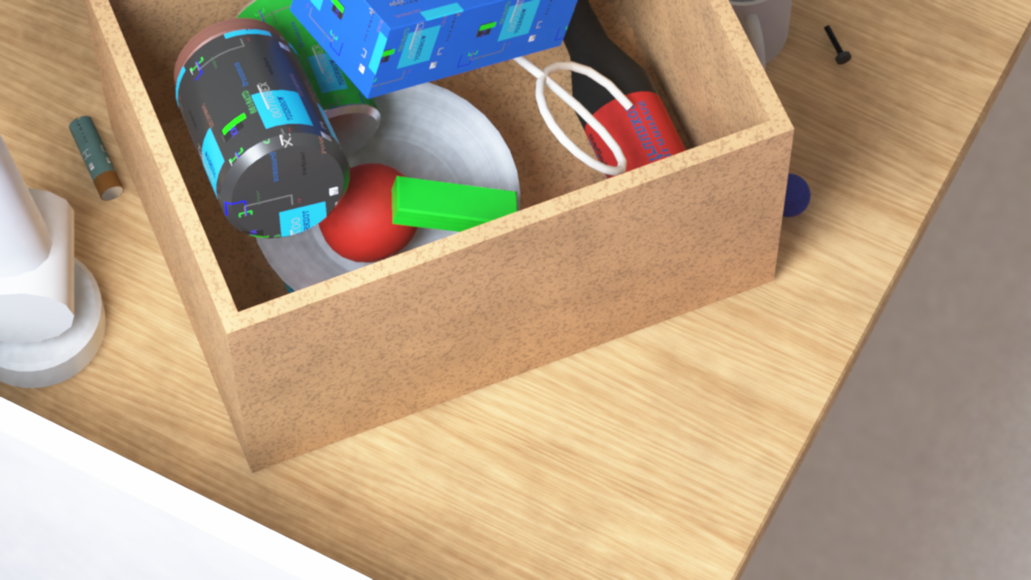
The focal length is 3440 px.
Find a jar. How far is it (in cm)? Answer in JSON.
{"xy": [253, 117], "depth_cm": 224.4}
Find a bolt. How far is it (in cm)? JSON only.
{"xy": [841, 54], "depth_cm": 255.5}
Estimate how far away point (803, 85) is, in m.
2.556
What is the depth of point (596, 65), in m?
2.495
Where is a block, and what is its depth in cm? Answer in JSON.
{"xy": [448, 204], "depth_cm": 234.6}
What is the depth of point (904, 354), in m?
3.306
